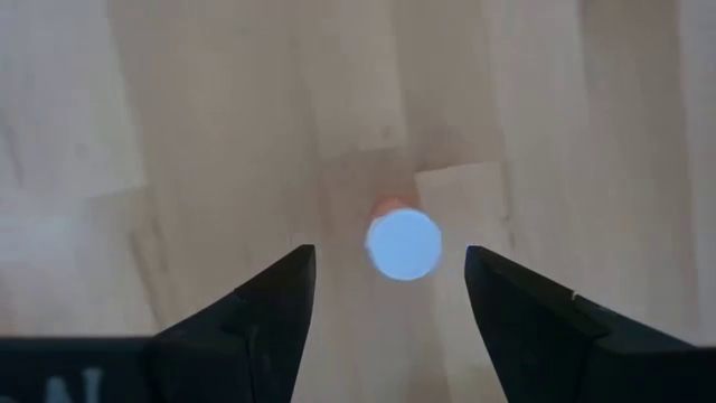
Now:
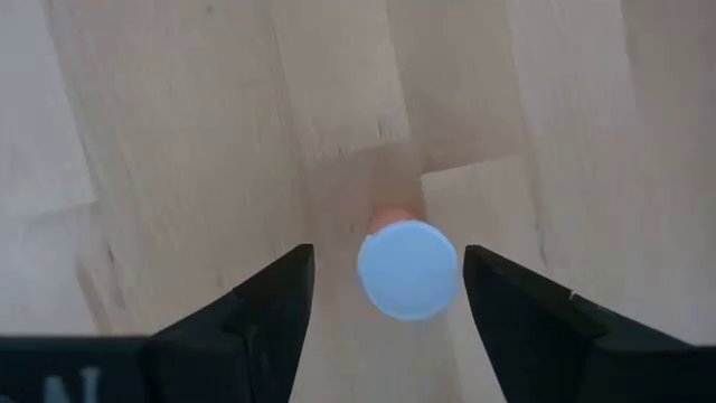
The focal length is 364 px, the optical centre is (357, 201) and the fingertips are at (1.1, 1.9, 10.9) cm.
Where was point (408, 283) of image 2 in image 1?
[405, 255]
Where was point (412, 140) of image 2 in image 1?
[408, 144]
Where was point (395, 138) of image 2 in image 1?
[394, 141]
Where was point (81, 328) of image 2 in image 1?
[131, 294]
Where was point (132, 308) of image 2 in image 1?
[175, 277]
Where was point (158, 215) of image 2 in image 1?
[196, 198]
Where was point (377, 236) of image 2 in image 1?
[381, 222]
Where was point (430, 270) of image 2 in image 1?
[421, 246]
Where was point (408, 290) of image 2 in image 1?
[405, 260]
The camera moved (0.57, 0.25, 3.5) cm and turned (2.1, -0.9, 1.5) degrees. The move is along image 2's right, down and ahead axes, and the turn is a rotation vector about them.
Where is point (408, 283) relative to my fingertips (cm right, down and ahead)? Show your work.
In image 1: (405, 255)
Lens distortion: small, but the parallax is too slight for a reliable depth
Estimated depth ≈ 9.6 cm
Right of the camera = (x - centre x) · depth / focal length = (408 - 357) · 9.6 / 364 = 1.3 cm
Down from the camera = (y - centre y) · depth / focal length = (283 - 201) · 9.6 / 364 = 2.2 cm
Offset = (right, down, depth) - fingertips = (1.3, 2.2, 9.6) - (1.1, 1.9, 10.9) = (0.2, 0.3, -1.3) cm
Between the fingers? yes
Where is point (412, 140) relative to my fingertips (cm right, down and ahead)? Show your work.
In image 1: (408, 144)
Lens distortion: small
Without the rotation = (408, 144) rotated by (-2.1, 0.9, -1.5) degrees = (412, 156)
Shift in y = 156 - 140 = 16 px
Pixels from centre = 156 - 201 = -45 px
Depth = (focal length · move down - pixels from centre · move ahead) / shift = (364 · 0.25 - (-45) · 3.5) / 16 = (91 - (-157.5)) / 16 = 248.5 / 16 = 15.5 cm
Right of the camera = (x - centre x) · depth / focal length = (412 - 357) · 15.5 / 364 = 2.3 cm
Down from the camera = (y - centre y) · depth / focal length = (140 - 201) · 15.5 / 364 = -2.6 cm
Offset = (right, down, depth) - fingertips = (2.3, -2.6, 15.5) - (1.1, 1.9, 10.9) = (1.2, -4.5, 4.6) cm
Between the fingers? no
